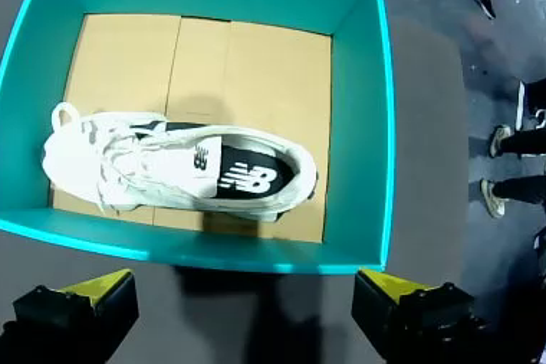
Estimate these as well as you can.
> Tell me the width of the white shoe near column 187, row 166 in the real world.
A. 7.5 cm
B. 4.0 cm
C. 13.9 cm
A
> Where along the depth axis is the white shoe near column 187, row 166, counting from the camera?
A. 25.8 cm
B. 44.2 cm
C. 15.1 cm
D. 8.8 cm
A
